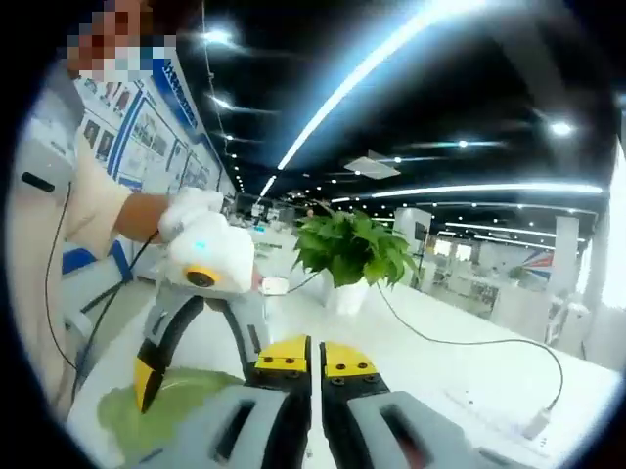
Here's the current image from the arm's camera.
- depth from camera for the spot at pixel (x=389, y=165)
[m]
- 3.894 m
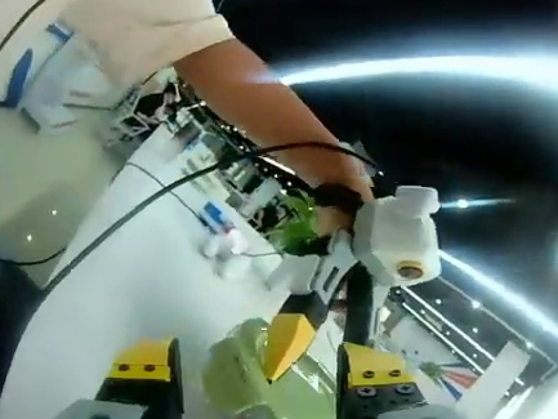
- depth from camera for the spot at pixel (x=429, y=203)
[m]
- 0.188 m
